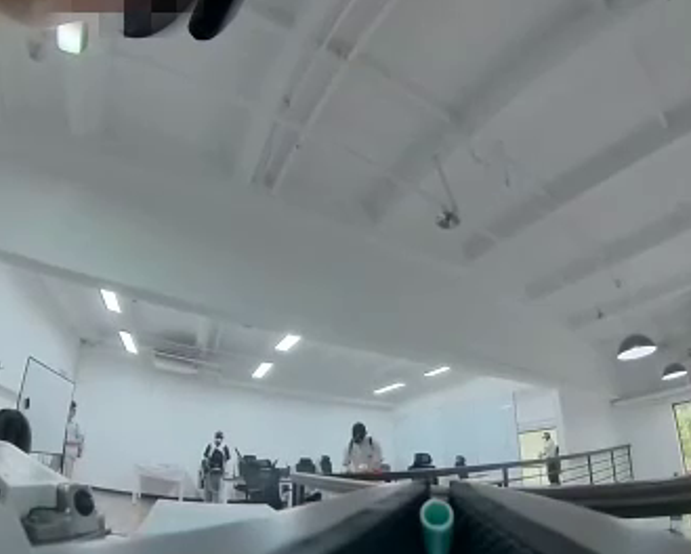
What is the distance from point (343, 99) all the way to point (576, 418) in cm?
616.7

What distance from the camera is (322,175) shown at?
3.352m

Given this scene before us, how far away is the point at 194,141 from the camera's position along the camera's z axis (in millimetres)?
2999

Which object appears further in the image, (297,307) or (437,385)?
(437,385)

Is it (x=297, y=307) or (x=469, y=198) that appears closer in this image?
(x=297, y=307)

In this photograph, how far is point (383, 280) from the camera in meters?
3.564

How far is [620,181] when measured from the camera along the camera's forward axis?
2.737 metres

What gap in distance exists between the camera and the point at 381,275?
3575 mm

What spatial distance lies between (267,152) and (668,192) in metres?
4.476

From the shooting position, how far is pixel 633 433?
4224 mm

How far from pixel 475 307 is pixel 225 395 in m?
4.950

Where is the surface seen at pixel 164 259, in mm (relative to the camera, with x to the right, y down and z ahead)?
(-1473, -174, 2607)

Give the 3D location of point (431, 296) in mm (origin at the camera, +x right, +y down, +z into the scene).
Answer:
(1041, 232, 3798)

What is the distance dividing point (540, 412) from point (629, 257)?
317.2cm

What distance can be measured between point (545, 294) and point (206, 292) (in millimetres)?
4666

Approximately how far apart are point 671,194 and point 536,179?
1.818 metres

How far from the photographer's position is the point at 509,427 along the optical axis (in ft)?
14.890

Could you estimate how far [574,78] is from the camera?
2.101 metres

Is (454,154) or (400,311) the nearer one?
(454,154)

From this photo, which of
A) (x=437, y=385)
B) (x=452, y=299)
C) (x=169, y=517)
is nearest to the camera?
(x=169, y=517)

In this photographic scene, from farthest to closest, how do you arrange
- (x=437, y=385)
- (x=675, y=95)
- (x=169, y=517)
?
(x=437, y=385), (x=675, y=95), (x=169, y=517)

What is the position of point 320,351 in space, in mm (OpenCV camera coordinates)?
(-467, 1287, 5573)

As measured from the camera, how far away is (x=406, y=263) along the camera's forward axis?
3.841m
